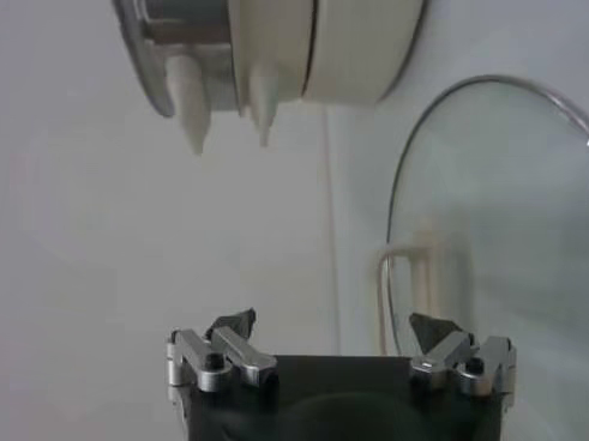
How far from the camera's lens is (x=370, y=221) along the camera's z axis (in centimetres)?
47.6

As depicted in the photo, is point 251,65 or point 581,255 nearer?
point 581,255

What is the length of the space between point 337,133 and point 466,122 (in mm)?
351

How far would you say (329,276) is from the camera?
68.1 centimetres

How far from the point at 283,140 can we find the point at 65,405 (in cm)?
55.5

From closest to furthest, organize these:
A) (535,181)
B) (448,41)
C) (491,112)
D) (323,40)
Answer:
(535,181)
(491,112)
(448,41)
(323,40)

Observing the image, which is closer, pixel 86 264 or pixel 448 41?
pixel 448 41

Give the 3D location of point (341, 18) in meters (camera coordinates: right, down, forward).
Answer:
(0.035, -0.148, 0.288)

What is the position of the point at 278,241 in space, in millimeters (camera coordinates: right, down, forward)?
(-25, 36, 675)

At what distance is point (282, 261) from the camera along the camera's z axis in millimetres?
676

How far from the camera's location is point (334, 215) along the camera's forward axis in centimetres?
65.7

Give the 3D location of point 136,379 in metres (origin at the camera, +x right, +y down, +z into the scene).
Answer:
(-0.258, 0.260, 0.657)

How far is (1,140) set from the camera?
0.625 m

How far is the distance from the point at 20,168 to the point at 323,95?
52.4 cm

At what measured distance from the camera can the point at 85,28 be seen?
24.71 inches

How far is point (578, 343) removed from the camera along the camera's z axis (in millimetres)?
177

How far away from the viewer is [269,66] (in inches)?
12.17

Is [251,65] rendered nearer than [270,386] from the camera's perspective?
No

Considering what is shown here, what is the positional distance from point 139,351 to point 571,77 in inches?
26.63

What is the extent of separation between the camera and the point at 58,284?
643 millimetres

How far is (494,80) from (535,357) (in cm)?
15.9

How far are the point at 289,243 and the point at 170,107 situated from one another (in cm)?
36.7

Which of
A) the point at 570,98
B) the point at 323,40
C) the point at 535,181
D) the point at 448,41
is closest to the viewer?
the point at 570,98
